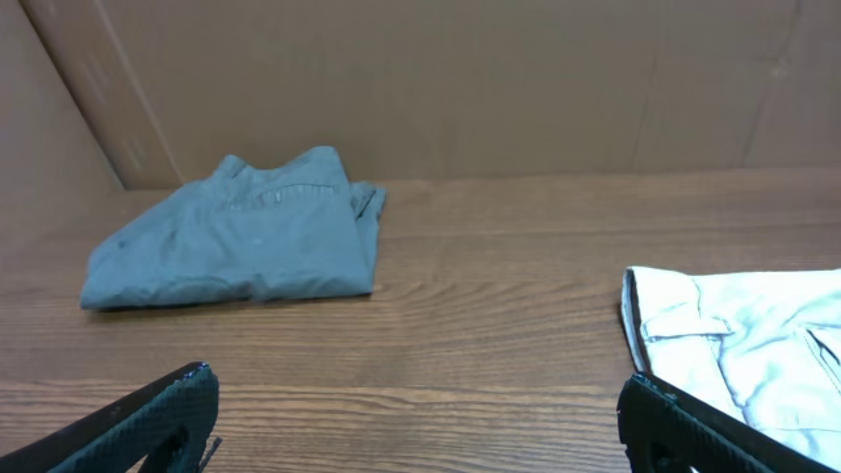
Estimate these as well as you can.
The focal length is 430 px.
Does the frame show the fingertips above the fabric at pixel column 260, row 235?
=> no
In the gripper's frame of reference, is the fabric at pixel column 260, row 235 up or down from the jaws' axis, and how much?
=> 11.9 cm down
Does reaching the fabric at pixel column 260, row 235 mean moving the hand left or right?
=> left
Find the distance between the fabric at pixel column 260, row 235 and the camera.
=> 43.7 cm
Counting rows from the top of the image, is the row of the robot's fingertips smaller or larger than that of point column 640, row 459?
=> smaller
